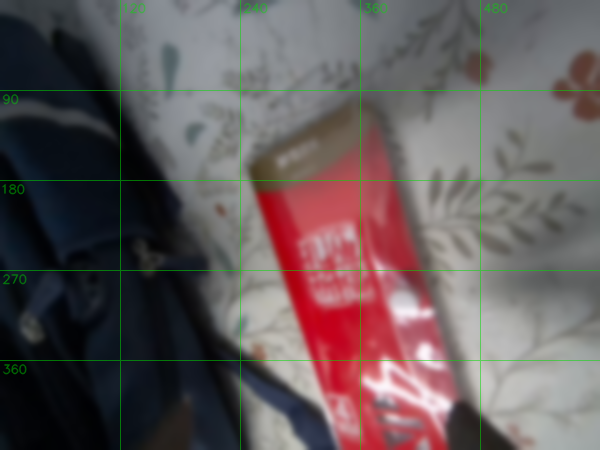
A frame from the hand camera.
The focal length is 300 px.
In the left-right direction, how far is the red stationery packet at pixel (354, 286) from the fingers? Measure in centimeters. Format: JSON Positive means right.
{"right_cm": 1.7}
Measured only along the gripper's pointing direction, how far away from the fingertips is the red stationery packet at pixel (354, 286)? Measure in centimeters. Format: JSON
{"estimate_cm": 5.9}
